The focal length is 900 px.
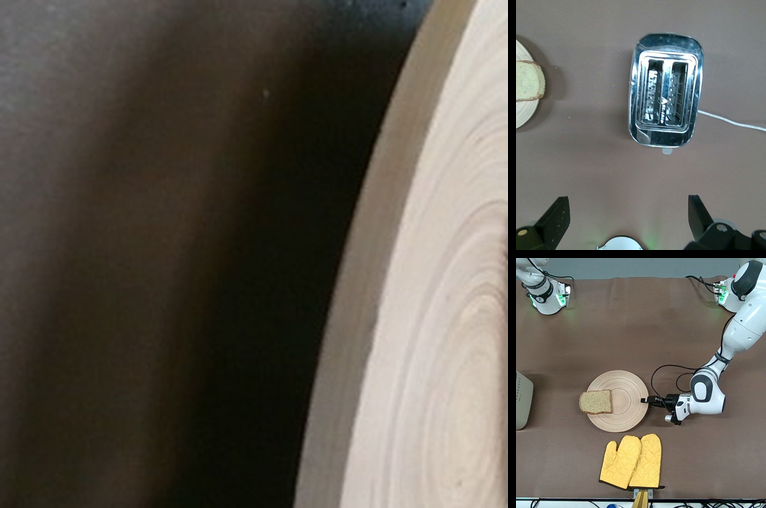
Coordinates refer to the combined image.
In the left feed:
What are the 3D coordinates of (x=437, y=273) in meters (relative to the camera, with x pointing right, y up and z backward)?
(0.047, -0.005, -0.226)

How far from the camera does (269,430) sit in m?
0.193

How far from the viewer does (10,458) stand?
0.444ft

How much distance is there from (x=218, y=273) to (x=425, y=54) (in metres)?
0.058

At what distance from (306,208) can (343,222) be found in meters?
0.018

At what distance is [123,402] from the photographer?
6.06 inches

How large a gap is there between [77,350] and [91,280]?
0.036ft

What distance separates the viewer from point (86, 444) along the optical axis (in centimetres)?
14.7

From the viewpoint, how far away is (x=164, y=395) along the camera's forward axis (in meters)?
0.163

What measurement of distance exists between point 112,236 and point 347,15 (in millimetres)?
87

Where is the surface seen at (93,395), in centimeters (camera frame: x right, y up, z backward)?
(-2.5, -2.3, -14.8)

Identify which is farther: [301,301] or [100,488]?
[301,301]

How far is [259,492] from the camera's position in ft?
0.627

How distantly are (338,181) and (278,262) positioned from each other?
29mm

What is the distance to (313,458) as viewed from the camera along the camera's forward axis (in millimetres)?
124

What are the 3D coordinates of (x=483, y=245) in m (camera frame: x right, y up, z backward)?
(0.066, 0.002, -0.253)

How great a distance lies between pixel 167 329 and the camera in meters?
0.162

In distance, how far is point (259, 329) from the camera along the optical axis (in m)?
0.186

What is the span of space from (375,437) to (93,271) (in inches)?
3.25
